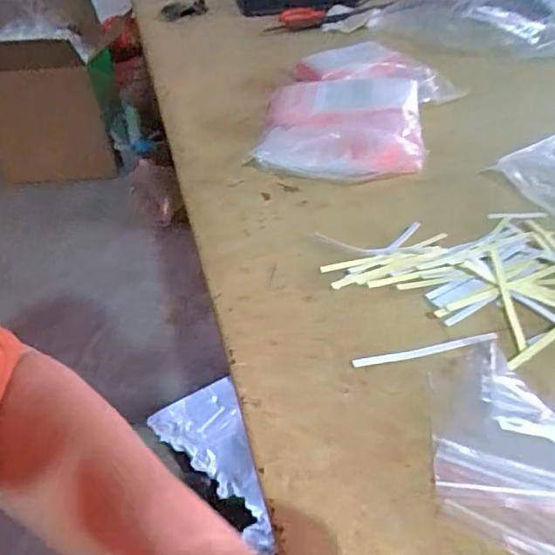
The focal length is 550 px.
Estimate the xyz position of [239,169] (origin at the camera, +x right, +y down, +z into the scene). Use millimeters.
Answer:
(-38, -108, 547)

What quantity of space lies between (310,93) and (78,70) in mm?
1307

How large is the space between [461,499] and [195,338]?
1196 millimetres

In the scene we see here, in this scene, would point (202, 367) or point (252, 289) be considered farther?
point (202, 367)

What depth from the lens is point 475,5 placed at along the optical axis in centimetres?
70.1

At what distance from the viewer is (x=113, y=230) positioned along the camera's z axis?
1.771 metres

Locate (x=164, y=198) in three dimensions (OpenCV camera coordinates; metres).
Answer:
(-0.354, -0.247, 1.716)

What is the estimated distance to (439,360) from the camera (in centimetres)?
35.4

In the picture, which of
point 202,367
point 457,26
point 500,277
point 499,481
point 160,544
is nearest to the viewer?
point 160,544

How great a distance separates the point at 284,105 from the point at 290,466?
1.413 feet

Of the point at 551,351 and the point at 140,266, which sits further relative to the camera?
the point at 140,266

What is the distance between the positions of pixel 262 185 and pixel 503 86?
476 mm

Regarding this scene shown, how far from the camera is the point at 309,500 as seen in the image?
11.24 inches

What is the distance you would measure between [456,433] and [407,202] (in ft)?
0.785

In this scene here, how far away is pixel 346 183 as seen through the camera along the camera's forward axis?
51.7 cm

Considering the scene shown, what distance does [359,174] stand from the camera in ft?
1.701

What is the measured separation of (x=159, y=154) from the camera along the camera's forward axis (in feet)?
5.870

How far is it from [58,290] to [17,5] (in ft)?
3.161

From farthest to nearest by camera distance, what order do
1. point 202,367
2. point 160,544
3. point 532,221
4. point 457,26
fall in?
1. point 202,367
2. point 457,26
3. point 532,221
4. point 160,544

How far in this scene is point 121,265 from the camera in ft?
5.628

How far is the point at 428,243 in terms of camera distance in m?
0.442

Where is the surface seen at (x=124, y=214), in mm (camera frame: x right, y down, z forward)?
(-499, -206, 1786)

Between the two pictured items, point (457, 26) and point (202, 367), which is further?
point (202, 367)
